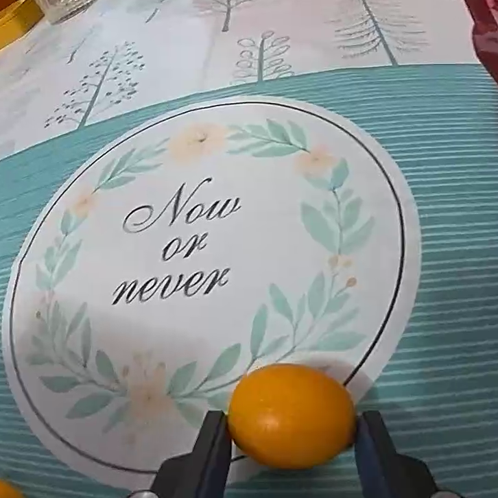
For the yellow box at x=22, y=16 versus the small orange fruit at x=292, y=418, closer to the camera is the small orange fruit.
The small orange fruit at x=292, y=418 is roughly 4 cm across.
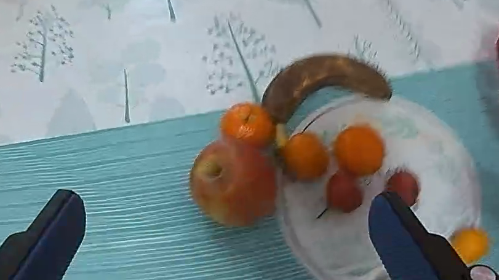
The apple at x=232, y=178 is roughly 6 cm across.
